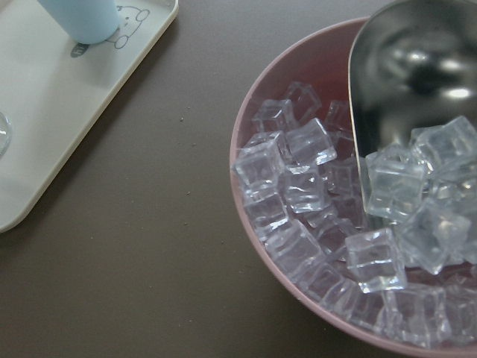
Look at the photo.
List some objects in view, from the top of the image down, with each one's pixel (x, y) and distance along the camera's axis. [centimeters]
1. light blue cup: [88, 22], 34.4 cm
2. pink bowl: [320, 60], 23.7 cm
3. metal ice scoop: [413, 64], 19.3 cm
4. white tray: [53, 90], 35.4 cm
5. clear ice cube: [305, 101], 24.2 cm
6. clear ice cube: [273, 115], 22.7 cm
7. clear ice cube: [435, 148], 18.7 cm
8. clear ice cube: [257, 167], 20.1 cm
9. clear ice cube: [396, 187], 18.2 cm
10. clear ice cube: [267, 215], 19.2 cm
11. clear ice cube: [434, 233], 17.0 cm
12. clear ice cube: [292, 250], 18.5 cm
13. clear ice cube: [375, 259], 17.2 cm
14. clear ice cube: [320, 277], 18.1 cm
15. clear ice cube: [435, 300], 15.9 cm

